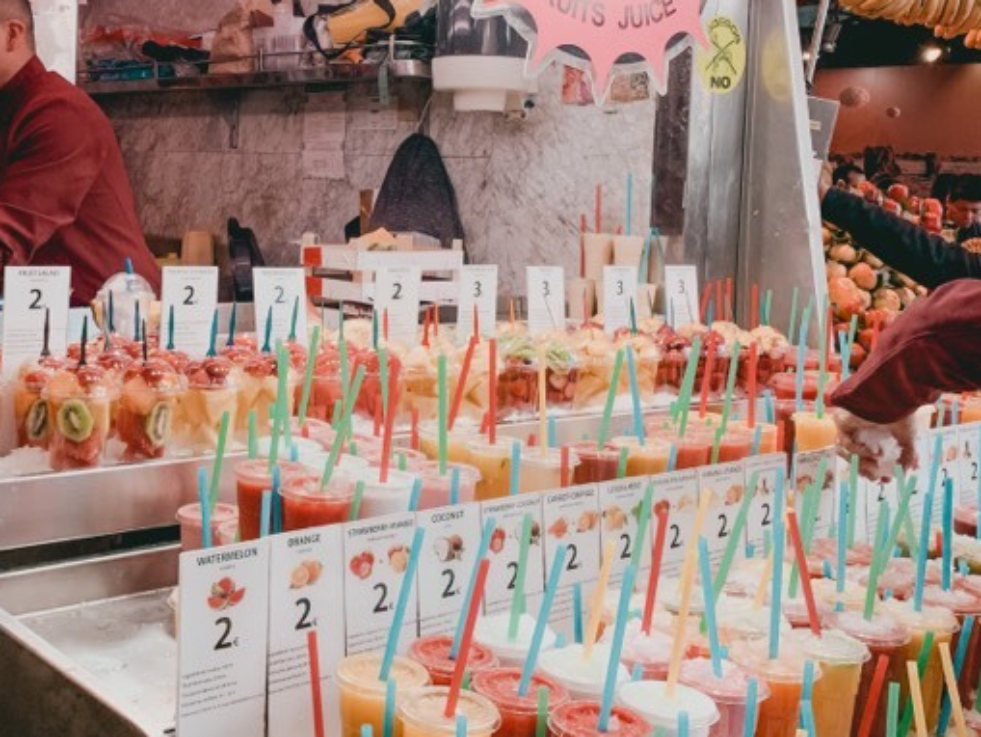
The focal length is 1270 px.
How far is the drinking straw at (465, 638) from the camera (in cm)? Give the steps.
Edge pixels: (486, 557), (447, 718)
True size ≈ 18.4 cm
Apparent size = sqrt((486 - 447)^2 + (718 - 557)^2) = 166 px
Depth = focal length * true size / apparent size = 1270 * 18.4 / 166 = 140.8 cm
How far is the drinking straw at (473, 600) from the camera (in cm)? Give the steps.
Edge pixels: (492, 521), (451, 662)
True size ≈ 19.3 cm
Apparent size = sqrt((492 - 451)^2 + (662 - 521)^2) = 147 px
Depth = focal length * true size / apparent size = 1270 * 19.3 / 147 = 166.7 cm
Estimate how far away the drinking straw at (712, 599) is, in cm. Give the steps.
Edge pixels: (700, 540), (719, 676)
True size ≈ 17.6 cm
Apparent size = sqrt((719 - 700)^2 + (676 - 540)^2) = 137 px
Depth = focal length * true size / apparent size = 1270 * 17.6 / 137 = 163.2 cm
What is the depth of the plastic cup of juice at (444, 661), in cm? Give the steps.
Edge pixels: (412, 657), (493, 657)
True size ≈ 10.3 cm
Apparent size = 493 - 412 = 81 px
Depth = focal length * true size / apparent size = 1270 * 10.3 / 81 = 161.5 cm
